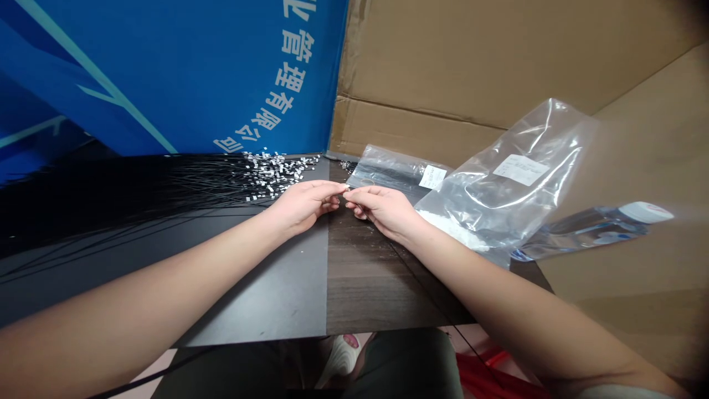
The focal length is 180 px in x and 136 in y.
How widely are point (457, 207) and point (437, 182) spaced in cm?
9.0

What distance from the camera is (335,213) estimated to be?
1.102ft

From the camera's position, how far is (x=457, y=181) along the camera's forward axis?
14.49 inches

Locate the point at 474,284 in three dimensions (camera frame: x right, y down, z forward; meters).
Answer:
(0.155, 0.135, 0.215)

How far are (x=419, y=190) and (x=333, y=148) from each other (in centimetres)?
24.6

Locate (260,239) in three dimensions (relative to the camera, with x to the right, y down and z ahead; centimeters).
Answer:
(-10.6, 6.2, 21.2)

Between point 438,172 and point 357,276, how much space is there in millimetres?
348

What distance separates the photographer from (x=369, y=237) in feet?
1.010

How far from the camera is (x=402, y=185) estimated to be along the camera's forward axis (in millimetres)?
414

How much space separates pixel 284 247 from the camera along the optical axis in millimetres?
272

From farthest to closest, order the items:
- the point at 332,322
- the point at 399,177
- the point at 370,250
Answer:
the point at 399,177 → the point at 370,250 → the point at 332,322

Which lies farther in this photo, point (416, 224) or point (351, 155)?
point (351, 155)

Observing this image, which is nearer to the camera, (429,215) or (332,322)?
(332,322)

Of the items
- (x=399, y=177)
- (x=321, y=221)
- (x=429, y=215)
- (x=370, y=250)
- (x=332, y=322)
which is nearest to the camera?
(x=332, y=322)

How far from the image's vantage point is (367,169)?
42.0 centimetres

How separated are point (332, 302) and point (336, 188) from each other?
200 mm

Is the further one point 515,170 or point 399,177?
point 399,177

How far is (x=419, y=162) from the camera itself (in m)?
0.416

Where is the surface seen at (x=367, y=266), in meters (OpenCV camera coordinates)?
(0.030, 0.132, 0.267)

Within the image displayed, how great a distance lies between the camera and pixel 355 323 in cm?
21.3

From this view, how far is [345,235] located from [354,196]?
3.81 inches

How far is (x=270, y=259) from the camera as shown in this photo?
9.90 inches

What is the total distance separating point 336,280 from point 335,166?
0.345 meters
